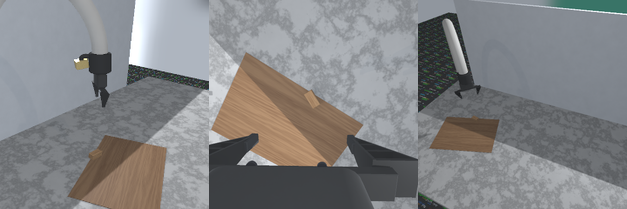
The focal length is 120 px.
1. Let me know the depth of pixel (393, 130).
308 mm
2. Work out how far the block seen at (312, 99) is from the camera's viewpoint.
286 mm
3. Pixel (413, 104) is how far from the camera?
289 mm
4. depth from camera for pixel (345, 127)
315 mm
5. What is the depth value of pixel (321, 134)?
325 mm
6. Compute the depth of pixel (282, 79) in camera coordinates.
301 mm
